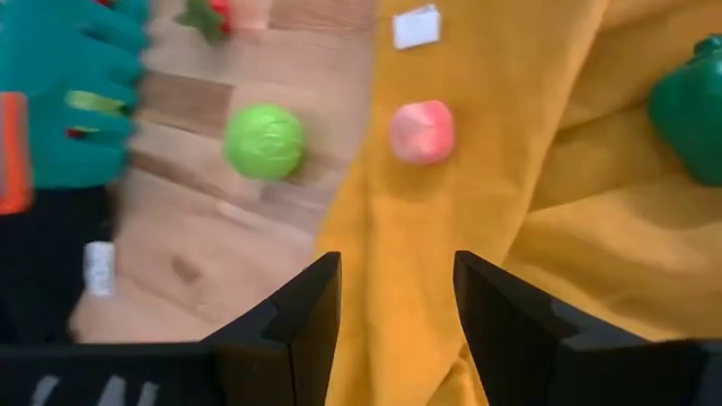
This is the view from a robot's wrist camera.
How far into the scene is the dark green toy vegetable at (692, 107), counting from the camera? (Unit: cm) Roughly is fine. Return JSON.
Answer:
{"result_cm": 13}
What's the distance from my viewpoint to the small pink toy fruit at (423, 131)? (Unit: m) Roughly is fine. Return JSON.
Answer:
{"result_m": 0.17}
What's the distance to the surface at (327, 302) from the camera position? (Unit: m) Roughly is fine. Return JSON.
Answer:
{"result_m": 0.08}
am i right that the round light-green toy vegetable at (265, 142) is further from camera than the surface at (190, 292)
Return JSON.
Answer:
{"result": false}
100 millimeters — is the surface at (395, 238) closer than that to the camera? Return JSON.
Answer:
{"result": false}
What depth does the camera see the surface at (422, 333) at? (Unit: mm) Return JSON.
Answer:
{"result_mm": 185}
